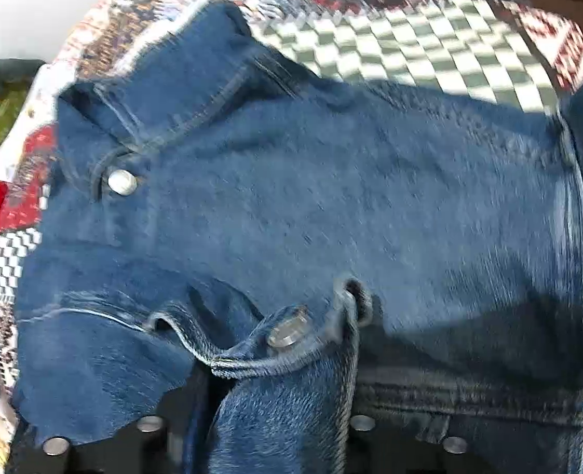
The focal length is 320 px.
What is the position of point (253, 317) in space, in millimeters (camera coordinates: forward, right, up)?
(144, -17, -37)

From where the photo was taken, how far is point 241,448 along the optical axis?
0.075 m

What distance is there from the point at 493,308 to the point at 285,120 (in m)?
0.140

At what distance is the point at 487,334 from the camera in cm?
10.6

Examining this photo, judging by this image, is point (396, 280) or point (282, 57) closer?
point (396, 280)

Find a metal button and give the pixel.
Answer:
(288, 333)

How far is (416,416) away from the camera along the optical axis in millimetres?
106

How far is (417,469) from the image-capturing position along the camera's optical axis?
58mm

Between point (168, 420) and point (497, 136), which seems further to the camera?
point (497, 136)

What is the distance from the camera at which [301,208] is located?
0.159 meters

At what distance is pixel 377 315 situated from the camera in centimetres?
12.9

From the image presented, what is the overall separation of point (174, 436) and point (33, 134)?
0.616 m

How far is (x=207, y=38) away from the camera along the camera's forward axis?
0.572 feet

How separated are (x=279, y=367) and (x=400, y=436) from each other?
0.044 meters

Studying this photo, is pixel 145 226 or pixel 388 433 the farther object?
pixel 145 226

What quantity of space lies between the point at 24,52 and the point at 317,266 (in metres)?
1.881

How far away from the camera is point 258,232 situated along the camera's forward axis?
0.531 feet

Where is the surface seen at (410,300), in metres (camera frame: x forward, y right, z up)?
(0.126, 0.051, -0.025)
